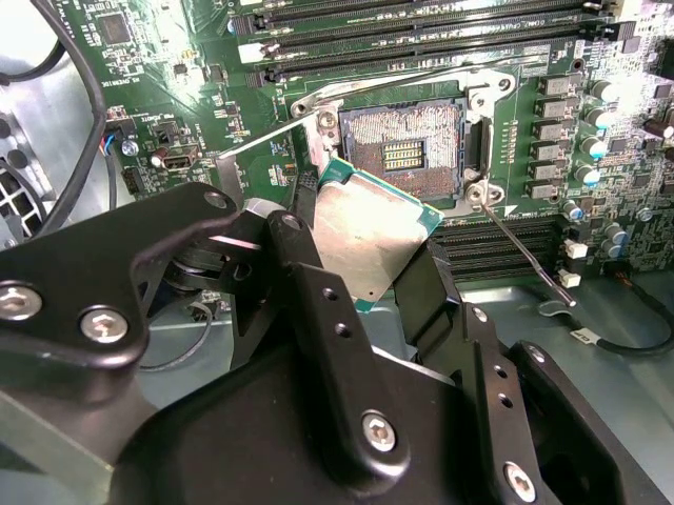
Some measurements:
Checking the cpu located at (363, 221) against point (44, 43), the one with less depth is the cpu located at (363, 221).
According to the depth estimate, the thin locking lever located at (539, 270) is 0.229 metres from the camera.
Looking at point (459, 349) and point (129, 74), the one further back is point (129, 74).
